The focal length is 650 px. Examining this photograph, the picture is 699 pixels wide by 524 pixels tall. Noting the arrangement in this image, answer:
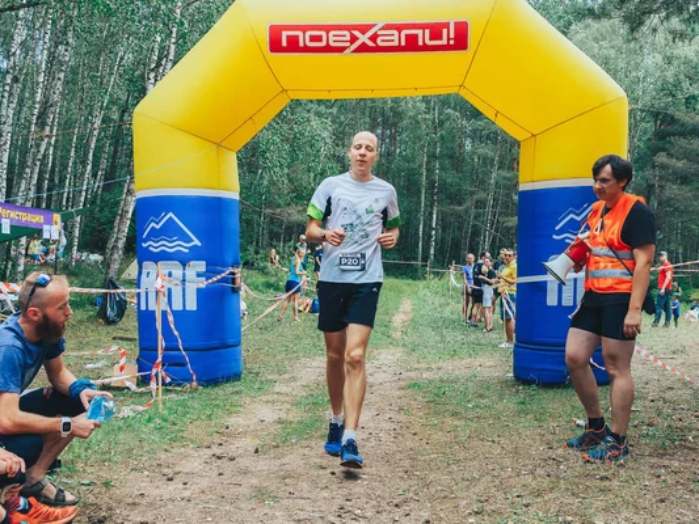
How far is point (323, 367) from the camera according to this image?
9190 millimetres

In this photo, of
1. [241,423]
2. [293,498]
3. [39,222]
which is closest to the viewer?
[293,498]

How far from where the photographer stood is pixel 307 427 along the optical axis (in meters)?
5.53

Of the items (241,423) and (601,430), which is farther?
(241,423)

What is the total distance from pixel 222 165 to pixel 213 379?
2.45 meters

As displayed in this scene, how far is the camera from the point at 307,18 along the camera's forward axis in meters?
6.80

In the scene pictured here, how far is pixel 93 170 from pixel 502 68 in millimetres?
32580

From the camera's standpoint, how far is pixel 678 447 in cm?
450

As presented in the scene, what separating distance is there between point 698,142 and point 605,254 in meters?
30.0

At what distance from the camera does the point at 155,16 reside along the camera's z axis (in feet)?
43.4

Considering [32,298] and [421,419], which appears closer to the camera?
[32,298]

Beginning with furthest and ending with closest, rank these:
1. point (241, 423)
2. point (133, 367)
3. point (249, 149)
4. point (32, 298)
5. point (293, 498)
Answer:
point (249, 149)
point (133, 367)
point (241, 423)
point (293, 498)
point (32, 298)

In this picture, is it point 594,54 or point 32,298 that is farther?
point 594,54

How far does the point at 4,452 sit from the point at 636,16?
287 inches

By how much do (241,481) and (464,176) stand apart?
40.4 m

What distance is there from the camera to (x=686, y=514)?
10.9 feet

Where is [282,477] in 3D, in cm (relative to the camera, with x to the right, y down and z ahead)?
(-42, 134, 403)

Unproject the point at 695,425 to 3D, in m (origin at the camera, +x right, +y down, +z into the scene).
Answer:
(2.70, 1.27, 5.13)

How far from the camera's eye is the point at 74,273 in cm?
2260

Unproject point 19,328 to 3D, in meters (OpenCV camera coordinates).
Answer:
(-1.57, 0.31, 3.06)

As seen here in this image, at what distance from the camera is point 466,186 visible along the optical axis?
139ft

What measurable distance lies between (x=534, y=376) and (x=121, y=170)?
31.8 m

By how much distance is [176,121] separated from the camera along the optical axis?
7.09 meters
